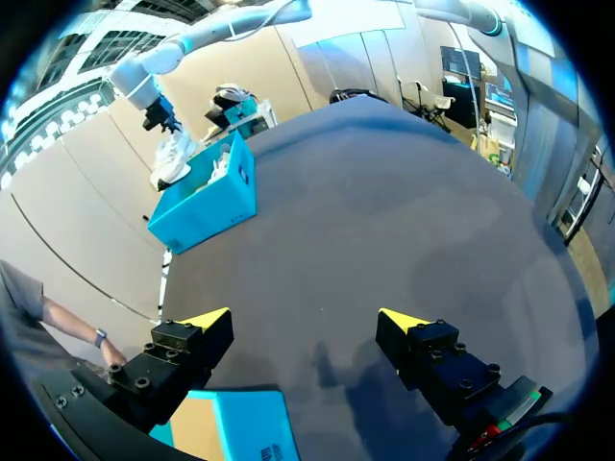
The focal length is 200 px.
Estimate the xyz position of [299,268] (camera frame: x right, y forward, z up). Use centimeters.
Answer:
(-1.1, 37.2, -6.0)

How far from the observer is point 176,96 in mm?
1692

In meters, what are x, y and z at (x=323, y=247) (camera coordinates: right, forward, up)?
(0.034, 0.383, -0.022)

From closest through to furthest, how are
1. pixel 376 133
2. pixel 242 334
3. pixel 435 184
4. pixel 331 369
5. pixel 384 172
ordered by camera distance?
pixel 331 369 → pixel 242 334 → pixel 435 184 → pixel 384 172 → pixel 376 133

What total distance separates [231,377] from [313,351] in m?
0.161

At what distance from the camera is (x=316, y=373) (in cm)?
24.7

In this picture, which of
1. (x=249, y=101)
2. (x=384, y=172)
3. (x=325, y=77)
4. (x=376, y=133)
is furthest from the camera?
(x=325, y=77)

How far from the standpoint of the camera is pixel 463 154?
0.397 meters

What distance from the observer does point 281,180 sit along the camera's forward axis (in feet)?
1.903

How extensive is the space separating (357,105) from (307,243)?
79.4 centimetres

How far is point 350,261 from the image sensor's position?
345 millimetres

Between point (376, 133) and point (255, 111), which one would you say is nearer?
point (376, 133)

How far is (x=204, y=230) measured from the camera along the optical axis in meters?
0.504

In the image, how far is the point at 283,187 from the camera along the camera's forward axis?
0.548 meters

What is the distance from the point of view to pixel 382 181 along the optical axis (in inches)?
17.18

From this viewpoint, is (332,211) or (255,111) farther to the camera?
(255,111)

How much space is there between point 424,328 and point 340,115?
2.944ft

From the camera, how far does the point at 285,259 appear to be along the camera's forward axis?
0.394 m

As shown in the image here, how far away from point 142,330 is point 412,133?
78.50 inches

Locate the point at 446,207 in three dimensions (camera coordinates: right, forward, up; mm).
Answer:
(281, 333, 55)

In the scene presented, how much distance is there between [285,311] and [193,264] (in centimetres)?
31.8

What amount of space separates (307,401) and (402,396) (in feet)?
0.441

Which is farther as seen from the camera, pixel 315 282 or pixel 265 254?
pixel 265 254
